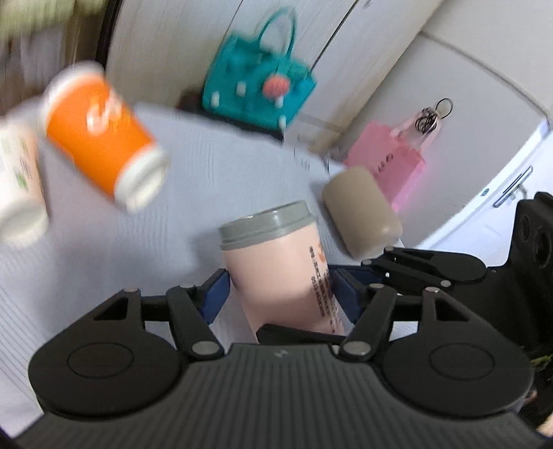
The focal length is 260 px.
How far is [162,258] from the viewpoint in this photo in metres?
0.197

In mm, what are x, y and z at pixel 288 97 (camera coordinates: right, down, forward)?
(25, -347, 719)

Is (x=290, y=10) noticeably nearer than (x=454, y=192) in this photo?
Yes

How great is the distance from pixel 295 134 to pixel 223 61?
0.601 m

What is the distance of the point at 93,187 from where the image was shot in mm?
197

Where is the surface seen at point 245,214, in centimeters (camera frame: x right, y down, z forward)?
(-3.7, 0.1, 27.7)

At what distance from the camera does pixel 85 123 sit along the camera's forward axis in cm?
15.7

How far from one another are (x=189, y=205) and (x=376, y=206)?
0.214m

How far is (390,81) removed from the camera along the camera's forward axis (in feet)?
3.229

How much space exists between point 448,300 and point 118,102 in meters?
0.271

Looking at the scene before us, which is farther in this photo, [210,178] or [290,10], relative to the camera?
[290,10]

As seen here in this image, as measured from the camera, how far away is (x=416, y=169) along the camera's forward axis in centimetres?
77.2

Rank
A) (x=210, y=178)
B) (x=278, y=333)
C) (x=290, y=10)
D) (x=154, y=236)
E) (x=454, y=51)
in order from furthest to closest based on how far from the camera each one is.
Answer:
(x=454, y=51)
(x=290, y=10)
(x=210, y=178)
(x=154, y=236)
(x=278, y=333)

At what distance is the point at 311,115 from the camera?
1068 millimetres

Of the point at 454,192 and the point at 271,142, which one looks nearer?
the point at 271,142

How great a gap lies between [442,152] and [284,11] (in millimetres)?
713

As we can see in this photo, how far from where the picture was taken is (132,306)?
76 mm

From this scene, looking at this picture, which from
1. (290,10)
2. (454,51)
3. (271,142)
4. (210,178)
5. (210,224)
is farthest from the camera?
(454,51)

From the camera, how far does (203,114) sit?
69.1 cm

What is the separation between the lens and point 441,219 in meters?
0.748

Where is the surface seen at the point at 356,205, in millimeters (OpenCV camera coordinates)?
(92, -10, 303)

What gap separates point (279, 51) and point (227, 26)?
0.201 m

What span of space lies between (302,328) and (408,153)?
85.9 centimetres
